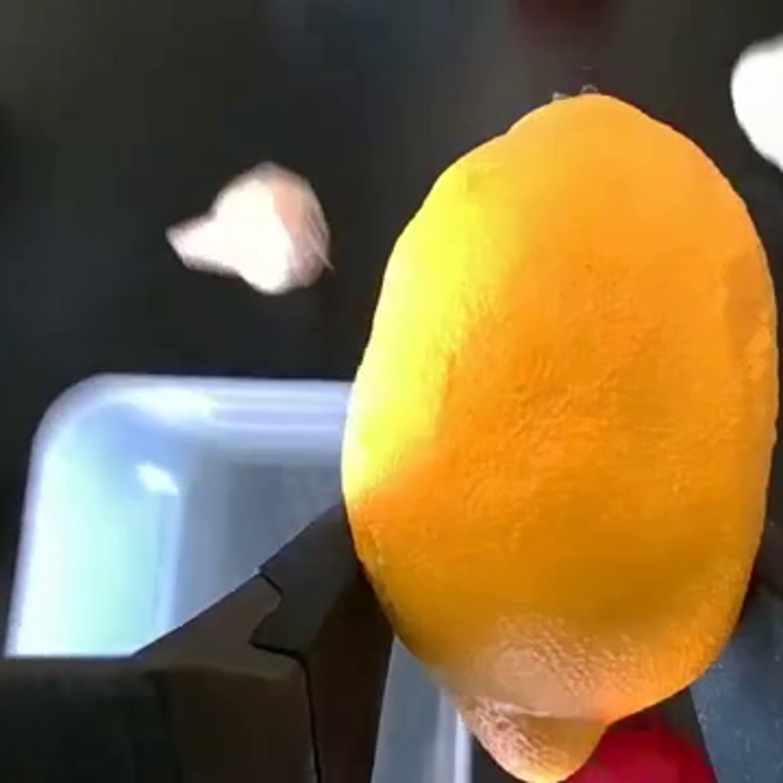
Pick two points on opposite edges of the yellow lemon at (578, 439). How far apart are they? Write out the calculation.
Physical size: about 4.5 cm
Edges: (350, 408), (770, 466)
Size in the image = sqrt((770 - 350)^2 + (466 - 408)^2) = 424 px
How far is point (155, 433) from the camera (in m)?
0.262
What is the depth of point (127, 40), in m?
0.340
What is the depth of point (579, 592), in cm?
7.1
